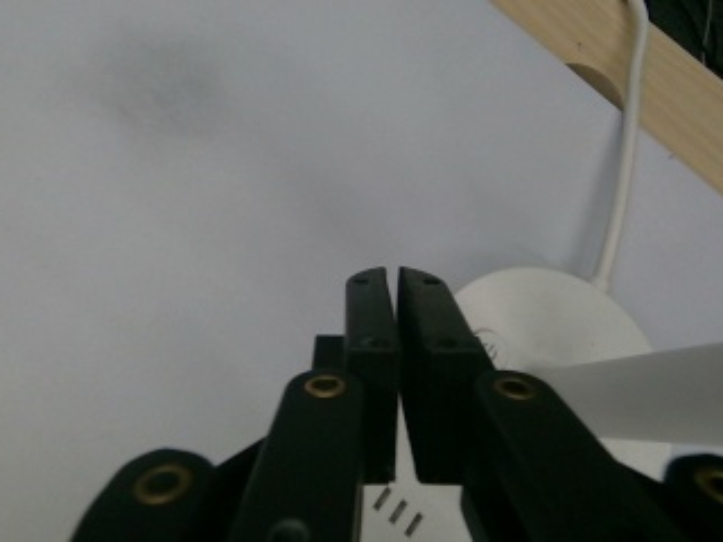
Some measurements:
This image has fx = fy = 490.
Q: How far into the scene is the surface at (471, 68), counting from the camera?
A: Maybe 0.247 metres.
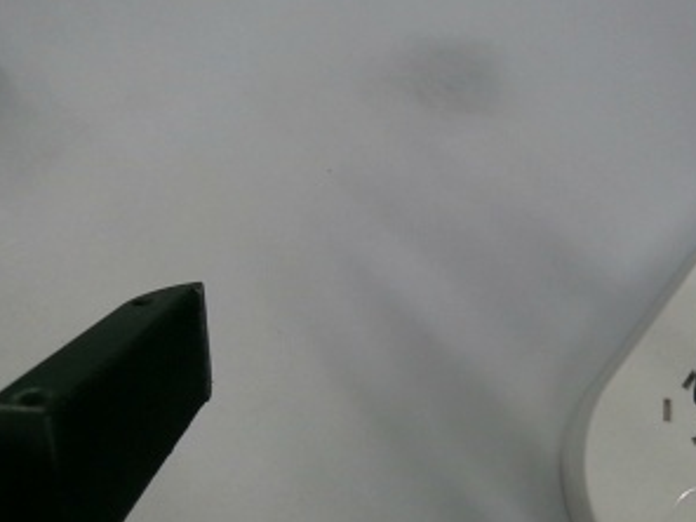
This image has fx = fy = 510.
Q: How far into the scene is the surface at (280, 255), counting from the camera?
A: Maybe 0.241 metres.
